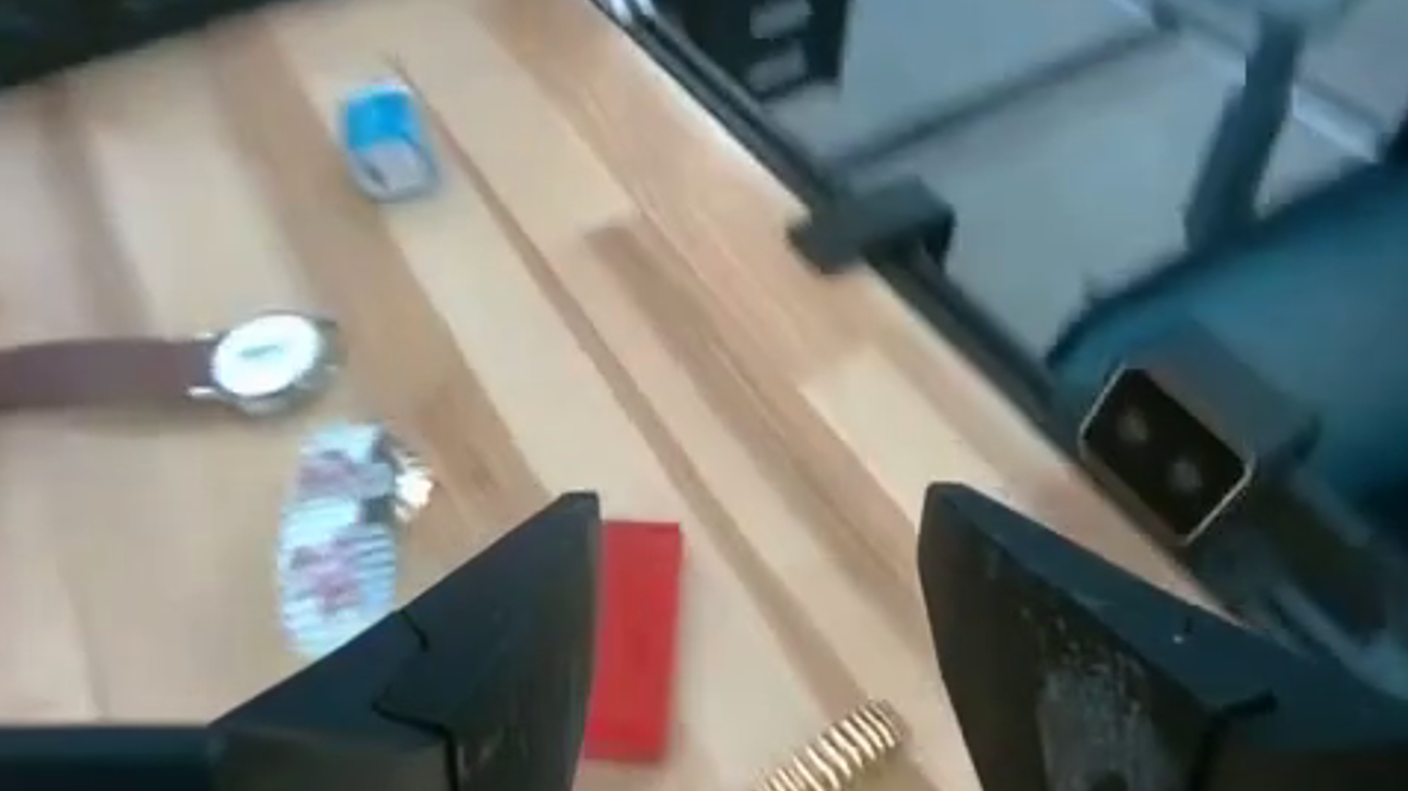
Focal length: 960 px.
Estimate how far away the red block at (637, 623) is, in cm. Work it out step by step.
Physical size ~ 6.3 cm
Edge pixels: (626, 764), (646, 520)
Apparent size = sqrt((646 - 626)**2 + (764 - 520)**2) = 245 px
Distance = focal length * physical size / apparent size = 960 * 6.3 / 245 = 24.7 cm
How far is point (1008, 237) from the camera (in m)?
1.545
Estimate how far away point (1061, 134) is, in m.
1.720
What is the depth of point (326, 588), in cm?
23.8
